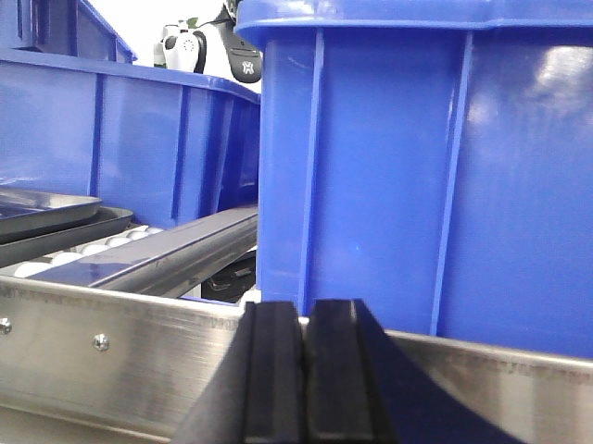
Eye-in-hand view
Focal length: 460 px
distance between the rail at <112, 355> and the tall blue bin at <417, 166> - 176 millimeters
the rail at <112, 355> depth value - 230 millimeters
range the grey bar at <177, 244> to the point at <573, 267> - 259 millimeters
